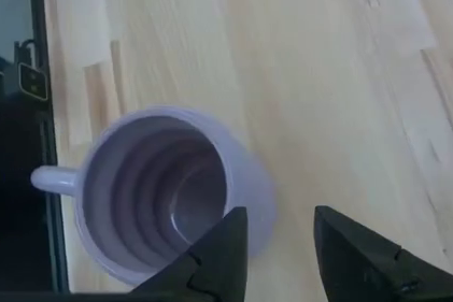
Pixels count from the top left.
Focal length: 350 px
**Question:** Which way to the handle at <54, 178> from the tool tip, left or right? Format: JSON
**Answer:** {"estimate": "left"}

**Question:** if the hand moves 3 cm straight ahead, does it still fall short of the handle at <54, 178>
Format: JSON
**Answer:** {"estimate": true}

